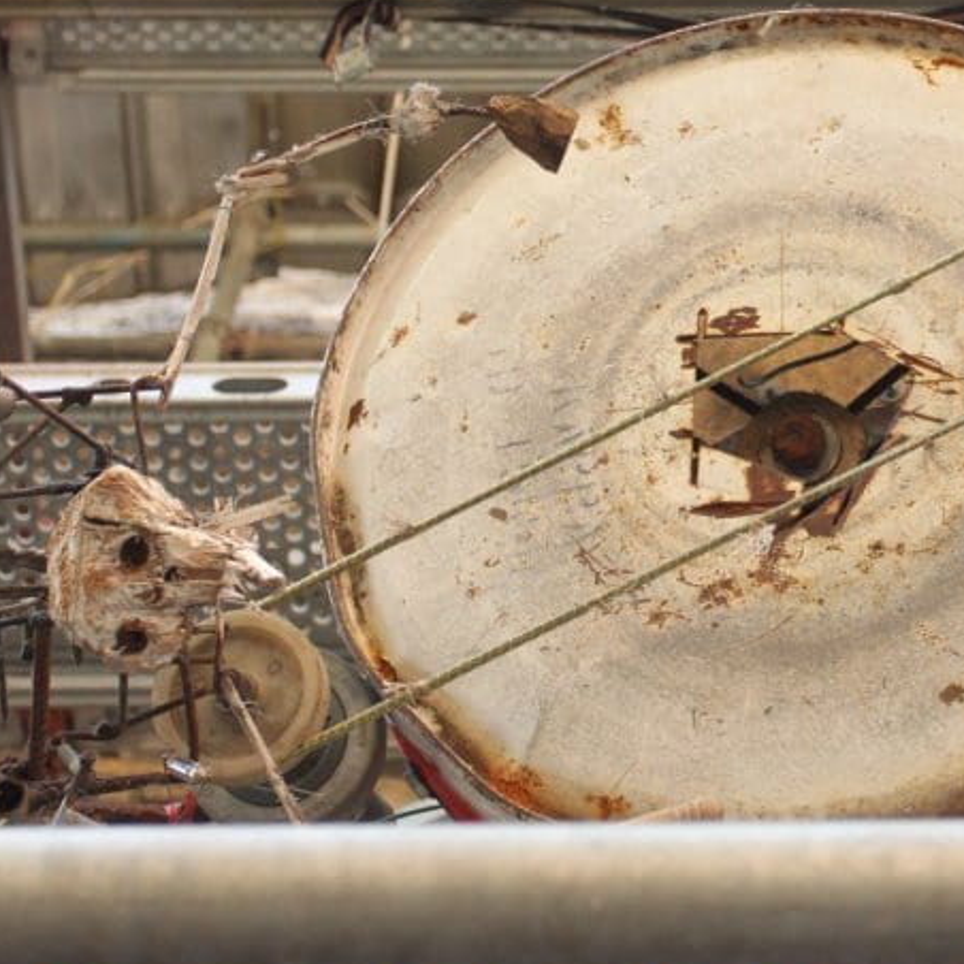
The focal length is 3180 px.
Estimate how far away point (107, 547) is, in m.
1.762
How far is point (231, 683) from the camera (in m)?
1.865
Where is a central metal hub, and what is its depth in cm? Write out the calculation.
Position in the image: (788, 412)
Edge pixels: (689, 431), (903, 393)
Size in pixels = sqrt((903 - 689)**2 + (431 - 393)**2) = 217 px
Actual size ~ 13.0 cm
Depth = focal length * actual size / size in pixels = 3180 * 13.0 / 217 = 190.5 cm
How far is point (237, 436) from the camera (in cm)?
253.7
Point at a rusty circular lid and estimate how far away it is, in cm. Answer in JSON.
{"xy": [852, 593], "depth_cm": 191.6}
